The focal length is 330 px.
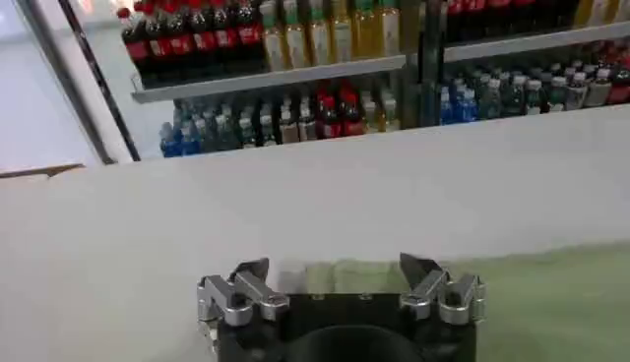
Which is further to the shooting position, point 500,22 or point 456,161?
point 500,22

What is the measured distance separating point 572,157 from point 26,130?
229.7cm

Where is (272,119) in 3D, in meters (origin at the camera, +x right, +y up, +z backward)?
(-0.153, 0.231, -1.141)

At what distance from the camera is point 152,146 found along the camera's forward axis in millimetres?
1596

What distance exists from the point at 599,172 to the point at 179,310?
355 millimetres

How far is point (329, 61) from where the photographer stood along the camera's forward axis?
1.029 m

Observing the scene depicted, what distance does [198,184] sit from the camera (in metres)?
0.346

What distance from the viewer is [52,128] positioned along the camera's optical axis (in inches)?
67.69

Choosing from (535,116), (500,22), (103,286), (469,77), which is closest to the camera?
(103,286)

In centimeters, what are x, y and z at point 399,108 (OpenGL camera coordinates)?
(28.6, 26.3, -111.5)

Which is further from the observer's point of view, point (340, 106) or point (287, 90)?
point (287, 90)

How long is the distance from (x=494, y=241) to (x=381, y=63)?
89.2cm

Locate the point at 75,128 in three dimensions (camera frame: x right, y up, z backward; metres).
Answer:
(-1.290, 0.305, -1.726)

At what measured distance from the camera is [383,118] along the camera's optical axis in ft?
3.704

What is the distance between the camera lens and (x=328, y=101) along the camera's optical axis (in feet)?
3.650

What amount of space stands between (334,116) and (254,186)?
0.820 metres

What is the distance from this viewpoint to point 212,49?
3.280 ft

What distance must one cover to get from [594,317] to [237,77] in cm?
101.1

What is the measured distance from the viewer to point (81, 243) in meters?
0.289

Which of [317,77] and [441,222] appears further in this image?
[317,77]

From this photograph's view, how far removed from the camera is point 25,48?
1.523m

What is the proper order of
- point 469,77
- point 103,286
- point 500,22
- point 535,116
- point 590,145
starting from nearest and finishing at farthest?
point 103,286
point 590,145
point 535,116
point 500,22
point 469,77

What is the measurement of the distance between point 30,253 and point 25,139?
198.9 cm
